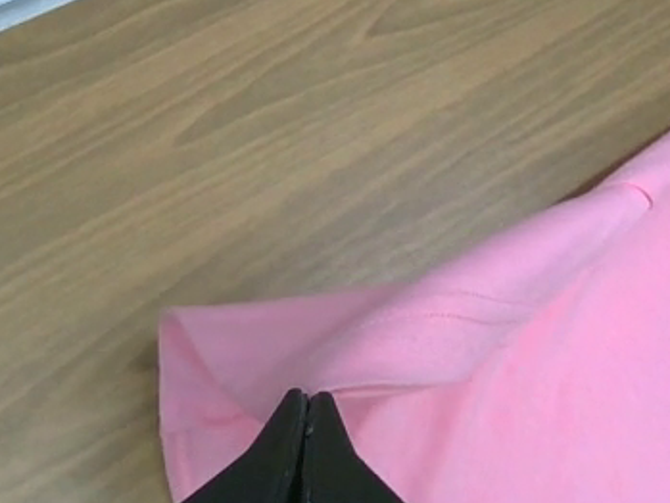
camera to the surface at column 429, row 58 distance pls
0.351 m or so.
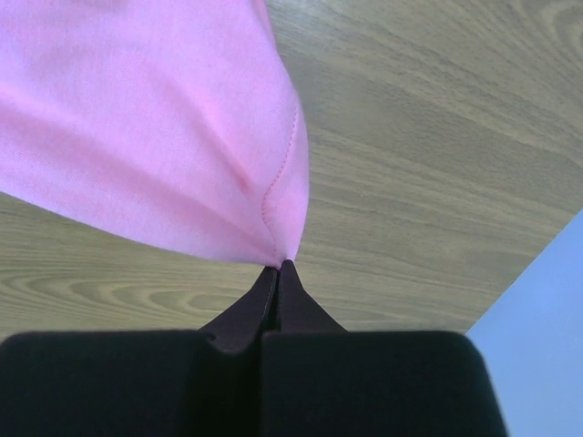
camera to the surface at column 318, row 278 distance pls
0.235 m or so.
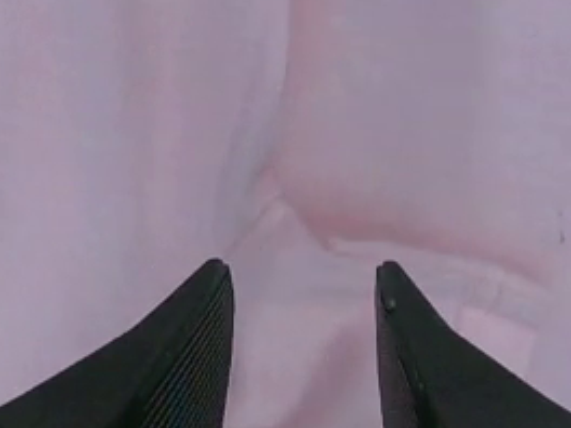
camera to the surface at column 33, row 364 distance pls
0.225 m or so.
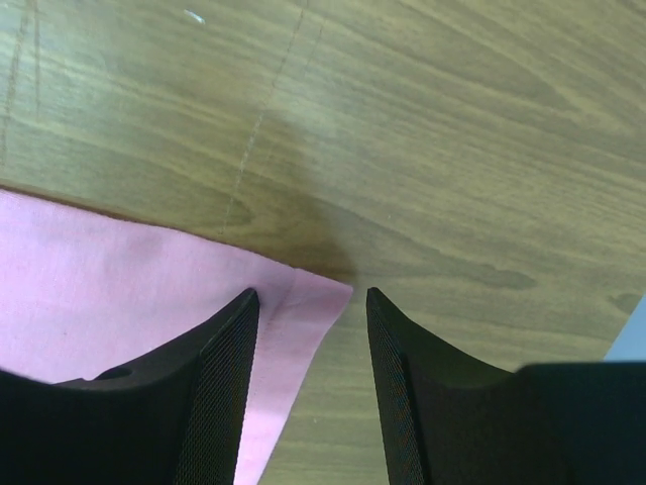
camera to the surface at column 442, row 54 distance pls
0.139 m or so.
